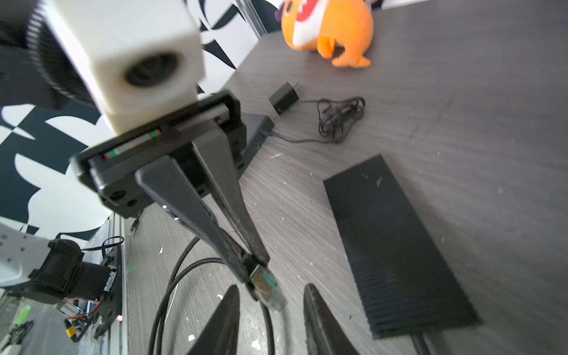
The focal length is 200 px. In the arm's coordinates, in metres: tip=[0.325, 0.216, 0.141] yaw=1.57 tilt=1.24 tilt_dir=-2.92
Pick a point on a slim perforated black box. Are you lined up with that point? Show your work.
Slim perforated black box: at (411, 292)
Where the gripper would land if it went straight down: (284, 298)
Gap right in the picture ≈ 0.057 m
Gap up in the picture ≈ 0.011 m
Picture right, in the arm's axes = (cos(yaw), sin(yaw)) = (cos(1.57), sin(1.57)) = (0.001, 1.000)
Picture up, in the arm's axes = (-sin(yaw), cos(yaw)) = (-1.000, 0.001)
Move = gap right × picture right + gap up × picture up = 0.057 × (0.001, 1.000) + 0.011 × (-1.000, 0.001) = (-0.011, 0.057) m
New position = tip + move = (0.325, 0.216) + (-0.011, 0.057) = (0.314, 0.273) m
Length of the move = √((-0.011)² + 0.057²) = 0.058 m
Lined up (within 0.02 m)? 0.058 ≥ 0.02, so no
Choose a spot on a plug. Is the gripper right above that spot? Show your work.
Plug: at (282, 99)
Where the gripper would land if it went straight down: (284, 298)
Gap right in the picture ≈ -0.026 m
Gap up in the picture ≈ 0.327 m
Picture right, in the arm's axes = (cos(yaw), sin(yaw)) = (cos(1.57), sin(1.57)) = (0.001, 1.000)
Picture up, in the arm's axes = (-sin(yaw), cos(yaw)) = (-1.000, 0.001)
Move = gap right × picture right + gap up × picture up = -0.026 × (0.001, 1.000) + 0.327 × (-1.000, 0.001) = (-0.327, -0.026) m
New position = tip + move = (0.325, 0.216) + (-0.327, -0.026) = (-0.002, 0.190) m
Length of the move = √((-0.327)² + (-0.026)²) = 0.328 m
Lined up (within 0.02 m)? 0.328 ≥ 0.02, so no
